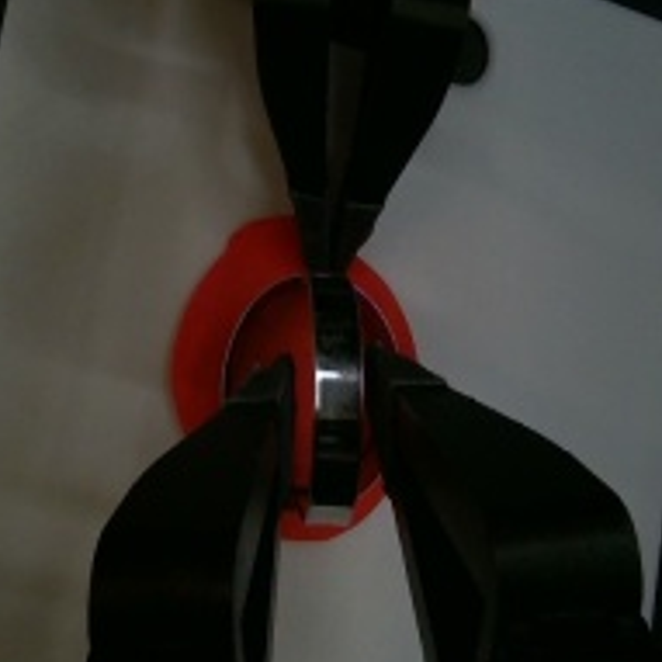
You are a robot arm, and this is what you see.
<question>How much distance separates the camera from pixel column 545, row 29? (in millimetres)</question>
<answer>around 243 millimetres</answer>
<question>Seen from the camera, which is farther off, pixel column 493, row 525 or pixel column 438, row 240?</question>
<answer>pixel column 438, row 240</answer>
<question>Next: pixel column 486, row 445 or pixel column 46, row 414, which is closer to the camera?</question>
<answer>pixel column 486, row 445</answer>
